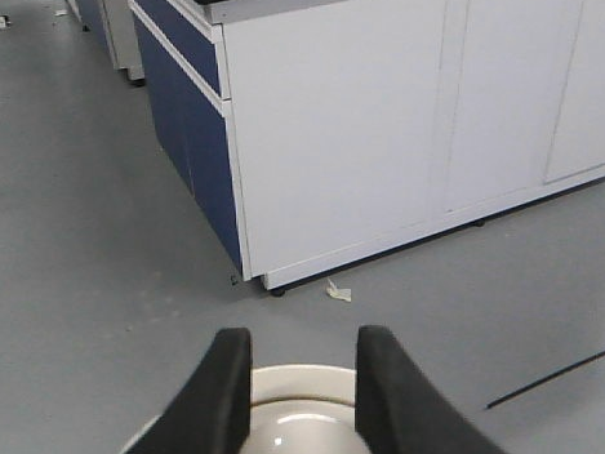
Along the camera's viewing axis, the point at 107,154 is 2.23m out.
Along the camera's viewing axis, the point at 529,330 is 1.50m out.
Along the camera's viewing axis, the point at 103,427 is 1.29m out.
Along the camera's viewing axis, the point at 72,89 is 2.70m out.
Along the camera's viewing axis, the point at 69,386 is 1.38m out.
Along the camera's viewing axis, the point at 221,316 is 1.55m out.
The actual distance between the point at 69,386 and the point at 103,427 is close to 0.15m.
